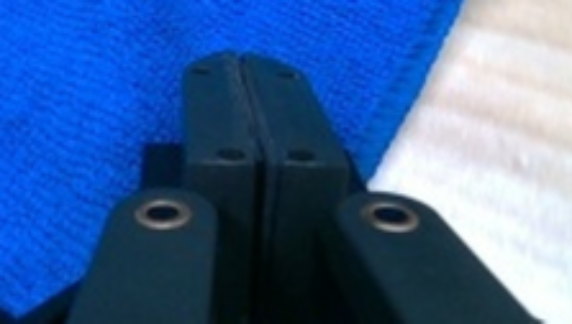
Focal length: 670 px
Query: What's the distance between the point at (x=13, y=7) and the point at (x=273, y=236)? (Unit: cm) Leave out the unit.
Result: 8.0
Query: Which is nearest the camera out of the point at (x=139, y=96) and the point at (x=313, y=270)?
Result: point at (x=313, y=270)
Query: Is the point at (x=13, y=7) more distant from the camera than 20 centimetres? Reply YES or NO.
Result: NO
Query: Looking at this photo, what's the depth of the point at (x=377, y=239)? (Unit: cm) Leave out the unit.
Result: 7.1
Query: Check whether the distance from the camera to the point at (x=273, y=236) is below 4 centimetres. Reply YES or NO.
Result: NO
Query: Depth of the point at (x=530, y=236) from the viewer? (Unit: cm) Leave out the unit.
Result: 11.5
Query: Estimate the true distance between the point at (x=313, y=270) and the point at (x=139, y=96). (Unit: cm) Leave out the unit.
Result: 4.1
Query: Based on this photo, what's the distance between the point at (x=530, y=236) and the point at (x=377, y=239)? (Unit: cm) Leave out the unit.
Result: 5.3
